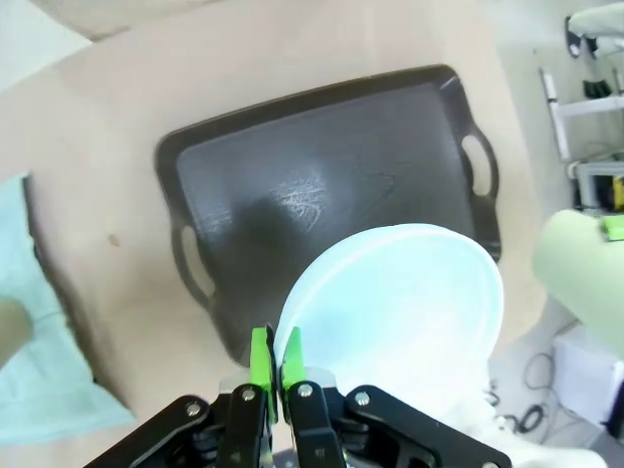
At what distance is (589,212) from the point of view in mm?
1571

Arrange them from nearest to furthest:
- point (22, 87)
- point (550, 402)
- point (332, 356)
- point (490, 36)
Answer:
point (332, 356), point (22, 87), point (490, 36), point (550, 402)

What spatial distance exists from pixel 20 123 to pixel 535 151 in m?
1.949

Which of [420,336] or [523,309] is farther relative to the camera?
[523,309]

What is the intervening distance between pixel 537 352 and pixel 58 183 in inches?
87.87

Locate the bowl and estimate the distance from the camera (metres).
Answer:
(394, 311), 0.161 metres

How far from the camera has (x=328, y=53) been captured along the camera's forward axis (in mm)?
411

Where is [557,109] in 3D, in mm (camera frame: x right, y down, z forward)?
(1291, -657, 1539)

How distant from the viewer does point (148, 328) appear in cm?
40.3

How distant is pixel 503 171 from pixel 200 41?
1.483 feet

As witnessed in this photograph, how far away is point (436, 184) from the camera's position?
457 mm

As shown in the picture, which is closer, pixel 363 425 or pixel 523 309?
pixel 363 425

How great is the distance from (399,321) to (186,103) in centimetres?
34.3

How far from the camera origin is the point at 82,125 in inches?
14.01

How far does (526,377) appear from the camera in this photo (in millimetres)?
1744

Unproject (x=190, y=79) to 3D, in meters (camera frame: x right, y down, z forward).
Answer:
(-0.139, -0.178, 0.379)

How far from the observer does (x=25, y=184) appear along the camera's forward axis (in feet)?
1.134

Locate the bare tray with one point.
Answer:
(326, 192)

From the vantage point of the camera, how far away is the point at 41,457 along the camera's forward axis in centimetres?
38.2
